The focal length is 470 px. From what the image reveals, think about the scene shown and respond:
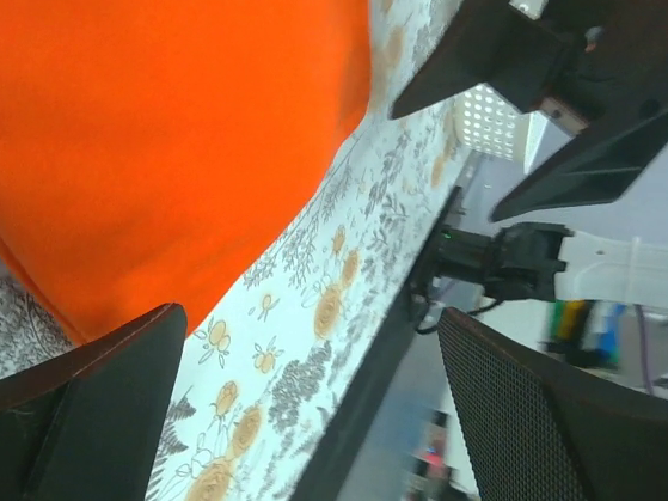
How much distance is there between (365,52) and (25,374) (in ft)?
0.805

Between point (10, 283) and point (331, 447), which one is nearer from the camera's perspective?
point (10, 283)

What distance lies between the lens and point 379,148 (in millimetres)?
372

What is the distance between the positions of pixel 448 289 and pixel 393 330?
20.8cm

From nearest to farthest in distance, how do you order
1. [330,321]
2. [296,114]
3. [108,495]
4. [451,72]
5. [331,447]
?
[108,495], [296,114], [451,72], [330,321], [331,447]

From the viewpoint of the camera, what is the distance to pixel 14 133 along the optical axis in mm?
117

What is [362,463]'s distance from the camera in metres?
0.524

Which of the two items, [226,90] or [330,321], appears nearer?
[226,90]

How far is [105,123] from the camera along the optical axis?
0.139 meters

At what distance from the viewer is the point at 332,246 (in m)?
0.334

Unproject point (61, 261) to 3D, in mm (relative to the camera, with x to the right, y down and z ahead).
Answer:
(-81, 3, 135)

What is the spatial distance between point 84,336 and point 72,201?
1.74 inches

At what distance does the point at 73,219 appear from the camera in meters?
0.135

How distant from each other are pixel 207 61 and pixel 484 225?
80.0cm

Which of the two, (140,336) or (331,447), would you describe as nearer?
(140,336)

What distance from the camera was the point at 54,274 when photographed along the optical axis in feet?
0.440

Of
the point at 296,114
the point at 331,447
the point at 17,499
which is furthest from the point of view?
the point at 331,447

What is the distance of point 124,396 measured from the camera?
10.3cm

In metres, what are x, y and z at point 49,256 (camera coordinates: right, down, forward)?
(-0.083, 0.002, 0.132)

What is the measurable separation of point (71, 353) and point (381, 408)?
19.41 inches

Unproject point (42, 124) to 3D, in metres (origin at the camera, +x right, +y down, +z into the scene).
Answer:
(-0.079, -0.034, 0.123)

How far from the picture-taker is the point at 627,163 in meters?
0.245

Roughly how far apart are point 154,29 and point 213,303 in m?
0.108
